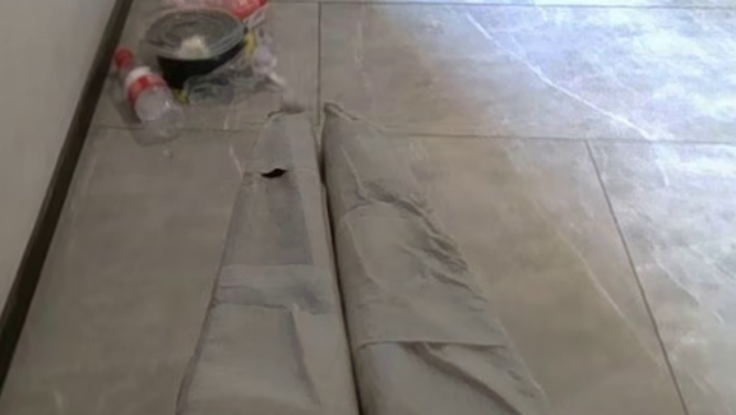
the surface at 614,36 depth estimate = 154 cm.
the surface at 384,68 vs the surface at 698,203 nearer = The surface at 698,203.
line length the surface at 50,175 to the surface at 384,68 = 60 cm.
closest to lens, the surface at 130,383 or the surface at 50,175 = The surface at 130,383.
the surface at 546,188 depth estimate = 122 cm.
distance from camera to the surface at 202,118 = 130 cm.
